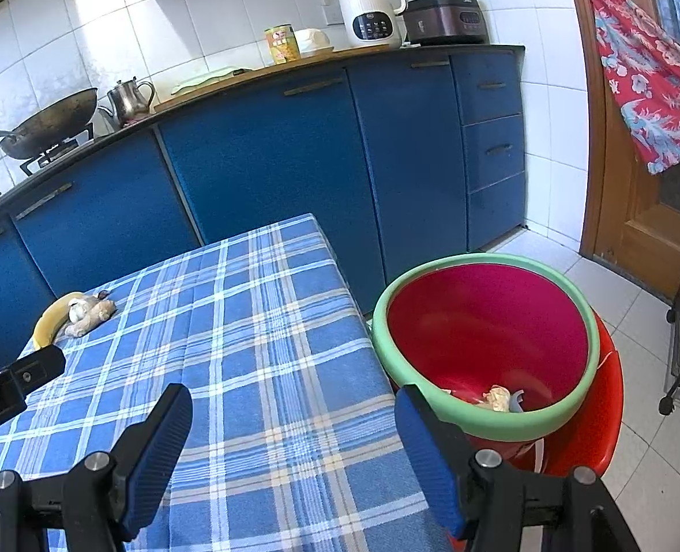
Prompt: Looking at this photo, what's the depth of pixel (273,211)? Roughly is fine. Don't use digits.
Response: Eighty-two centimetres

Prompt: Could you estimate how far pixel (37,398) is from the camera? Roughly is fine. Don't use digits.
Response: Thirty-one centimetres

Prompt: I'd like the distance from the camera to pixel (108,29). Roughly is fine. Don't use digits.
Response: Seventy-seven centimetres

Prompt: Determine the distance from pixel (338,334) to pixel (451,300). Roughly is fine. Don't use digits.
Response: Nineteen centimetres

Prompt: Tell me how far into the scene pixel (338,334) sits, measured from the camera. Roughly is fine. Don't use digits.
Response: Thirty-two centimetres

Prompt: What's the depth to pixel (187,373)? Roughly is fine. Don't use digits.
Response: Thirty-one centimetres

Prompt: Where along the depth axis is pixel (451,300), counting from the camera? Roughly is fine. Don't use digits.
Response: Forty-five centimetres

